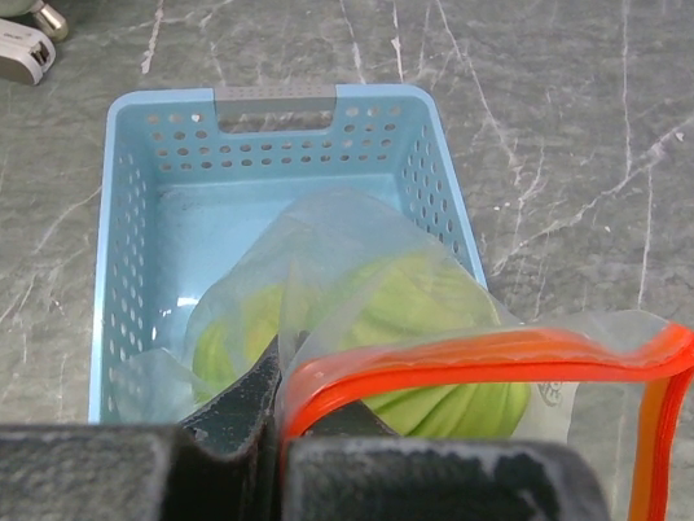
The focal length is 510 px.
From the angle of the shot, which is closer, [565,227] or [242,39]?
[565,227]

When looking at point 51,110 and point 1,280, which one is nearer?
point 1,280

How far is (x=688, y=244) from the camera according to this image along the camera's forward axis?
42.8 centimetres

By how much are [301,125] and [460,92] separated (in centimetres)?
15.1

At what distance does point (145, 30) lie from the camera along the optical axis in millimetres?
451

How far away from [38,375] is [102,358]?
4.21 inches

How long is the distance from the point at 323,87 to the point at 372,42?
0.174m

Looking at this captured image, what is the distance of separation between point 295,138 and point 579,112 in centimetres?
27.8

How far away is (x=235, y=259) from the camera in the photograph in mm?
361

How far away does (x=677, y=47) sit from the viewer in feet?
1.767

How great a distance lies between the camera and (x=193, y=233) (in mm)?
365

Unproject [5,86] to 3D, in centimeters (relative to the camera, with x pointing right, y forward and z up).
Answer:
(-28.0, 40.3, 14.3)

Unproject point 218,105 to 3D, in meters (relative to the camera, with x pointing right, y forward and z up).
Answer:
(-0.083, 0.326, 0.099)

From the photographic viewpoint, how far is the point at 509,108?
469 mm

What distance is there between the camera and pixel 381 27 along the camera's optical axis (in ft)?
1.618

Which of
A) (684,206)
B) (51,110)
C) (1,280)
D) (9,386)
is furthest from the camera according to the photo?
(684,206)

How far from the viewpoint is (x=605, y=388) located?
0.360 m
